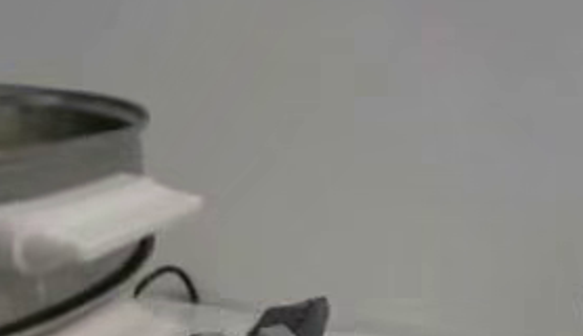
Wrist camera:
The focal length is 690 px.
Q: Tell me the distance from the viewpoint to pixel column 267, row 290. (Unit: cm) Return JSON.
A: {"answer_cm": 67.2}
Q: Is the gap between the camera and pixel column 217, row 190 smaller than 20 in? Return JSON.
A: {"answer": false}
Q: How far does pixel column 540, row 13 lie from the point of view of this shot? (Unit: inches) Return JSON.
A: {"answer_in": 20.5}
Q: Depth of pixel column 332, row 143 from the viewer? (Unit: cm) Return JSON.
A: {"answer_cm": 61.6}
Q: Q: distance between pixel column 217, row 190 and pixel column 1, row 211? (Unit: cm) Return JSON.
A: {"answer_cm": 39.3}
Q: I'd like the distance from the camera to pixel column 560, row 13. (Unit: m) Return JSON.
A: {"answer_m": 0.514}
